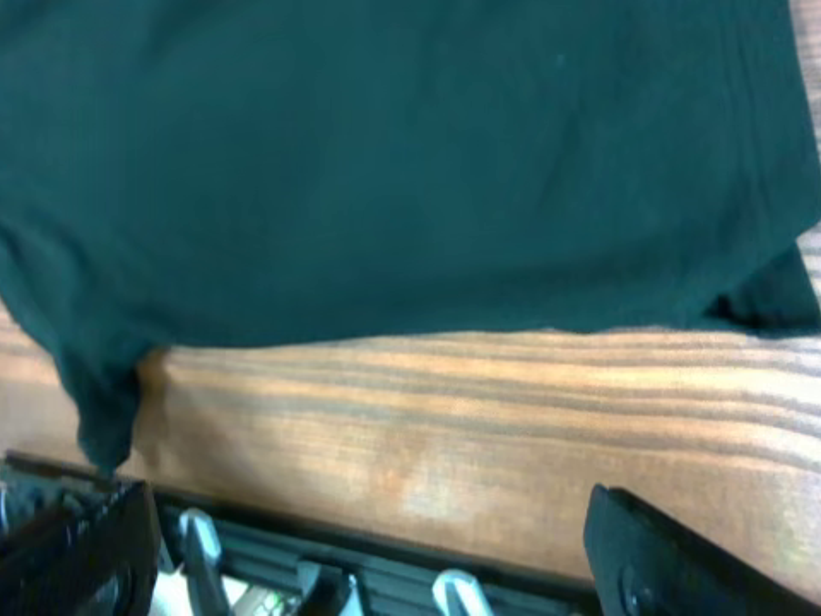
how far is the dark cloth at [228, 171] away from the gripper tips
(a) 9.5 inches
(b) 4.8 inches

a

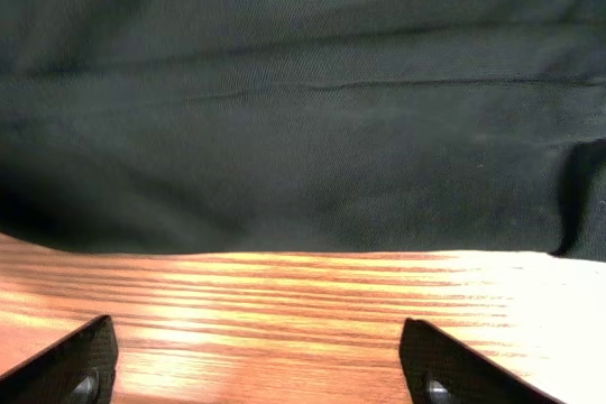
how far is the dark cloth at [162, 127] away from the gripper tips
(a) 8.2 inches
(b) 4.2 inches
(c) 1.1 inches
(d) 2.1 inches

b

